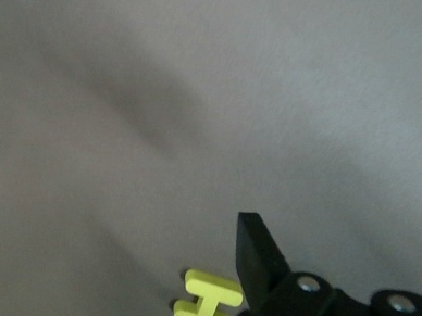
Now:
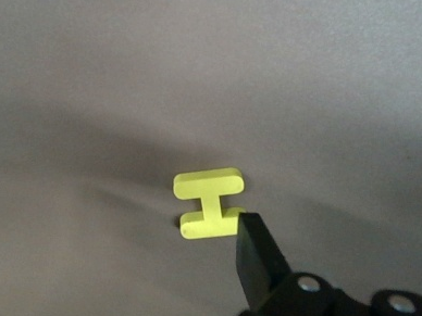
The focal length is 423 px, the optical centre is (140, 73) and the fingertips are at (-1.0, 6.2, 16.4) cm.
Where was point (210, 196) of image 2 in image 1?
[211, 299]
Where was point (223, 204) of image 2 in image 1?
[219, 308]
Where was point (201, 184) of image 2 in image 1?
[208, 287]
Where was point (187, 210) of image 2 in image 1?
[184, 297]
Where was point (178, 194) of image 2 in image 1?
[188, 288]
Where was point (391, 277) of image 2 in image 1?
out of view
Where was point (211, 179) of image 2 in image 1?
[216, 287]
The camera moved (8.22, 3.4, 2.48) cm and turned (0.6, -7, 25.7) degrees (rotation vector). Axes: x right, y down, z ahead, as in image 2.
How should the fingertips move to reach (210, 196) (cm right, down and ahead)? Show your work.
Same point in image 1: (211, 299)
Lens distortion: small
With the camera's turn undone = (211, 299) rotated by (-0.6, 7, -25.7) degrees = (362, 247)
Shift in x = 362 - 210 = 152 px
Pixels from centre = 362 - 140 = 222 px
Depth = (focal length * move right - pixels from centre * move ahead) / shift = (423 * 8.22 - 222 * 2.48) / 152 = (3477.06 - 550.56) / 152 = 2926.5 / 152 = 19.3 cm
Right of the camera = (x - centre x) * depth / focal length = (210 - 140) * 19.3 / 423 = 3.2 cm
Down from the camera = (y - centre y) * depth / focal length = (196 - 73) * 19.3 / 423 = 5.6 cm
Offset = (right, down, depth) - fingertips = (3.2, 5.6, 19.3) - (-1.0, 6.2, 16.4) = (4.2, -0.6, 2.9) cm
If I closed now, would that point be between the fingertips? no
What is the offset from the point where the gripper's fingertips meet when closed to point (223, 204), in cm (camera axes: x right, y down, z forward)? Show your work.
Same point in image 1: (219, 308)
Lens distortion: small
With the camera's turn undone = (219, 308) rotated by (-0.6, 7, -25.7) degrees = (375, 252)
Shift in x = 375 - 223 = 152 px
Pixels from centre = 375 - 140 = 235 px
Depth = (focal length * move right - pixels from centre * move ahead) / shift = (423 * 8.22 - 235 * 2.48) / 152 = (3477.06 - 582.8) / 152 = 2894.26 / 152 = 19.0 cm
Right of the camera = (x - centre x) * depth / focal length = (223 - 140) * 19.0 / 423 = 3.7 cm
Down from the camera = (y - centre y) * depth / focal length = (204 - 73) * 19.0 / 423 = 5.9 cm
Offset = (right, down, depth) - fingertips = (3.7, 5.9, 19.0) - (-1.0, 6.2, 16.4) = (4.7, -0.3, 2.6) cm
If I closed now, would that point be between the fingertips? no
